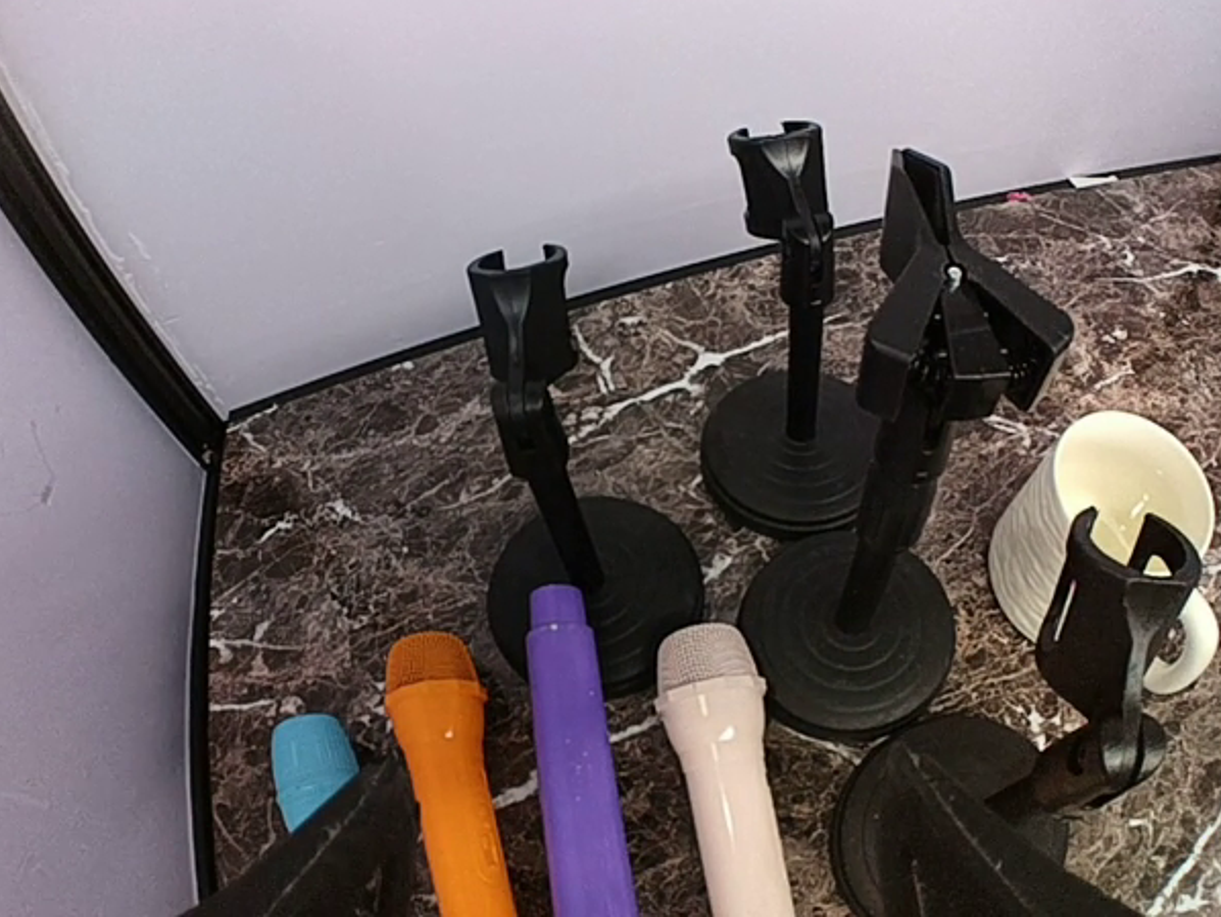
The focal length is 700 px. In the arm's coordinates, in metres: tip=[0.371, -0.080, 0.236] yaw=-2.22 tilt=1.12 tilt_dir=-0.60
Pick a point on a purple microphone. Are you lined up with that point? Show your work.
Purple microphone: pixel (591, 875)
Where the gripper would land if it went straight down: (700, 881)
Offset right in the image ≈ -0.041 m
Offset up in the image ≈ 0.001 m
Image right, in the arm's axes = (cos(yaw), sin(yaw)) = (cos(-2.22), sin(-2.22)) = (-0.605, -0.797)
Image up, in the arm's axes = (-sin(yaw), cos(yaw)) = (0.797, -0.605)
Move = offset right × image right + offset up × image up = -0.041 × (-0.605, -0.797) + 0.001 × (0.797, -0.605) = (0.026, 0.032) m
New position = tip + move = (0.371, -0.080) + (0.026, 0.032) = (0.397, -0.048) m
Distance to move = √(0.026² + 0.032²) = 0.041 m
Lined up (within 0.02 m)? 0.041 ≥ 0.02, so no
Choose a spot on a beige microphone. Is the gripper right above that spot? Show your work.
Beige microphone: pixel (709, 683)
Where the gripper would land if it went straight down: (700, 881)
Offset right in the image ≈ 0.009 m
Offset up in the image ≈ 0.079 m
Image right, in the arm's axes = (cos(yaw), sin(yaw)) = (cos(-2.22), sin(-2.22)) = (-0.605, -0.797)
Image up, in the arm's axes = (-sin(yaw), cos(yaw)) = (0.797, -0.605)
Move = offset right × image right + offset up × image up = 0.009 × (-0.605, -0.797) + 0.079 × (0.797, -0.605) = (0.058, -0.055) m
New position = tip + move = (0.371, -0.080) + (0.058, -0.055) = (0.429, -0.135) m
Distance to move = √(0.058² + (-0.055)²) = 0.080 m
Lined up (within 0.02 m)? 0.080 ≥ 0.02, so no
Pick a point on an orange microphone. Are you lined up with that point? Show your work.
Orange microphone: pixel (435, 697)
Where the gripper would land if it went straight down: (700, 881)
Offset right in the image ≈ -0.111 m
Offset up in the image ≈ 0.077 m
Image right, in the arm's axes = (cos(yaw), sin(yaw)) = (cos(-2.22), sin(-2.22)) = (-0.605, -0.797)
Image up, in the arm's axes = (-sin(yaw), cos(yaw)) = (0.797, -0.605)
Move = offset right × image right + offset up × image up = -0.111 × (-0.605, -0.797) + 0.077 × (0.797, -0.605) = (0.129, 0.042) m
New position = tip + move = (0.371, -0.080) + (0.129, 0.042) = (0.500, -0.038) m
Distance to move = √(0.129² + 0.042²) = 0.136 m
Lined up (within 0.02 m)? 0.136 ≥ 0.02, so no
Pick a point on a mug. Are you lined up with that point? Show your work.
Mug: pixel (1117, 462)
Where the gripper would land if it went straight down: (700, 881)
Offset right in the image ≈ 0.222 m
Offset up in the image ≈ 0.154 m
Image right, in the arm's axes = (cos(yaw), sin(yaw)) = (cos(-2.22), sin(-2.22)) = (-0.605, -0.797)
Image up, in the arm's axes = (-sin(yaw), cos(yaw)) = (0.797, -0.605)
Move = offset right × image right + offset up × image up = 0.222 × (-0.605, -0.797) + 0.154 × (0.797, -0.605) = (-0.012, -0.270) m
New position = tip + move = (0.371, -0.080) + (-0.012, -0.270) = (0.359, -0.350) m
Distance to move = √((-0.012)² + (-0.270)²) = 0.270 m
Lined up (within 0.02 m)? 0.270 ≥ 0.02, so no
